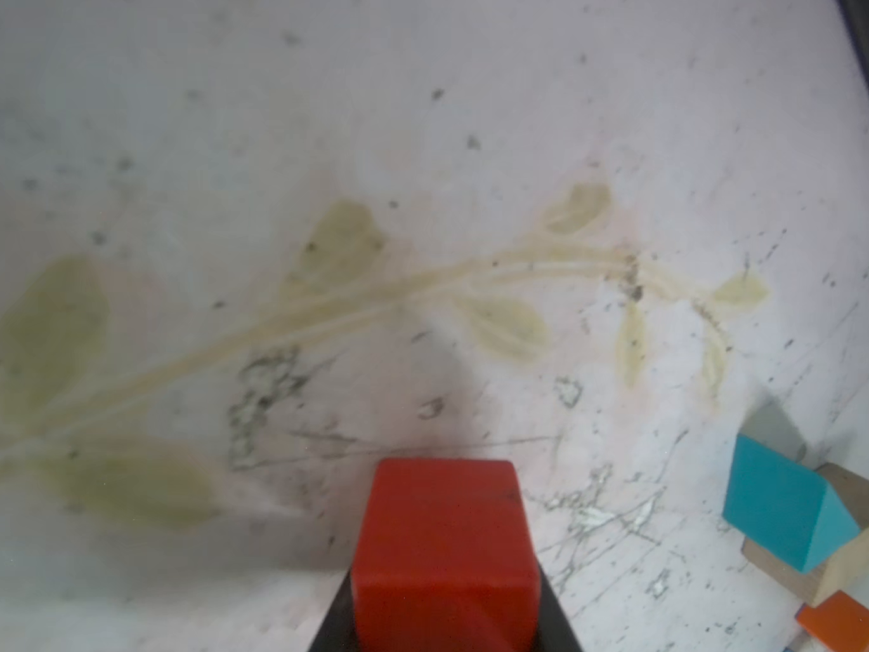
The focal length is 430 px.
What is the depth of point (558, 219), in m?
0.097
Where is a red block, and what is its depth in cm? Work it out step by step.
Pixel: (445, 574)
Edges: (353, 593), (539, 593)
Size in the image = 539 - 353 = 186 px
True size ≈ 2.9 cm
Depth = focal length × true size / size in the image = 430 × 2.9 / 186 = 6.7 cm
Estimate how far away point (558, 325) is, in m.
0.107
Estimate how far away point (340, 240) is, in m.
0.078
